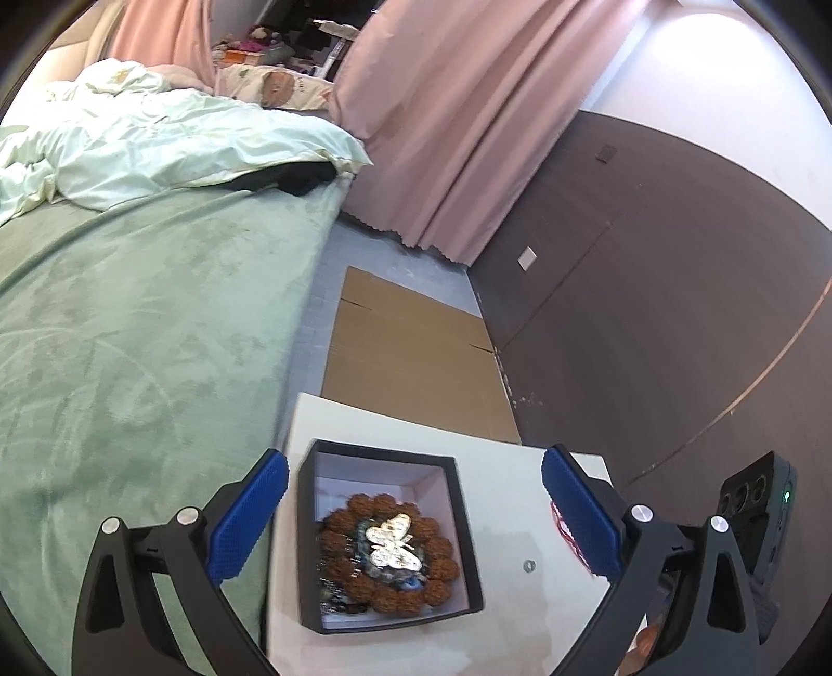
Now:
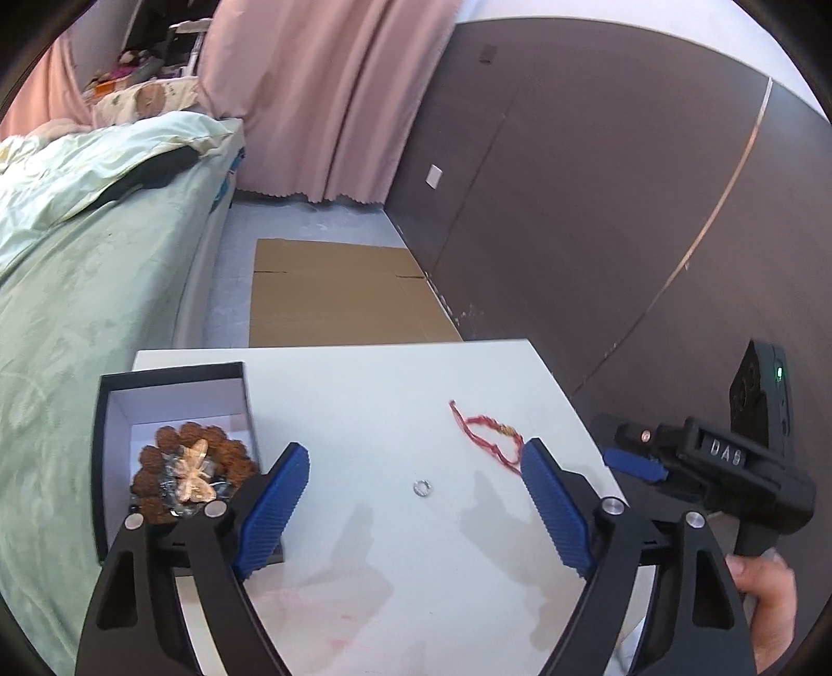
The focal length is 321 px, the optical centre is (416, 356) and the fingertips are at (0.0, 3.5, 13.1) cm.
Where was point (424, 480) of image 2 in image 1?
[530, 559]
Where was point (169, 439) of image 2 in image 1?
[366, 507]
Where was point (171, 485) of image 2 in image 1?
[364, 549]
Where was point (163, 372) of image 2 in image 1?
[383, 451]
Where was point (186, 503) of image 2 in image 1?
[386, 568]
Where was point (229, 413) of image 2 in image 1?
[400, 484]
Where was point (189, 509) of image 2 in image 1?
[389, 574]
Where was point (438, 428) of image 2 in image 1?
[537, 521]
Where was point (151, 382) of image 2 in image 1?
[366, 455]
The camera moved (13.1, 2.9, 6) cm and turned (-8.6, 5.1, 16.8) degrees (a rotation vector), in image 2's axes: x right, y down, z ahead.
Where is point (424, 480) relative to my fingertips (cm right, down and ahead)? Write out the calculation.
Match in image 1: (530, 559)
Lens distortion: too large to triangulate
Depth by eye ≈ 23.5 cm
Right of the camera ≈ 0.7 cm
Down from the camera ≈ 9.6 cm
Offset = (right, down, depth) - fingertips = (0.7, 9.6, 23.5) - (0.0, 3.5, 13.1) = (0.7, 6.1, 10.4) cm
Would closing now pinch that exact spot? no
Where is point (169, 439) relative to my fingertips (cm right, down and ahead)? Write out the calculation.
Match in image 1: (366, 507)
Lens distortion: too large to triangulate
Depth by eye ≈ 15.3 cm
Right of the camera ≈ -15.6 cm
Down from the camera ≈ 5.3 cm
Offset = (right, down, depth) - fingertips = (-15.6, 5.3, 15.3) - (0.0, 3.5, 13.1) = (-15.6, 1.8, 2.2) cm
Would closing now pinch that exact spot? no
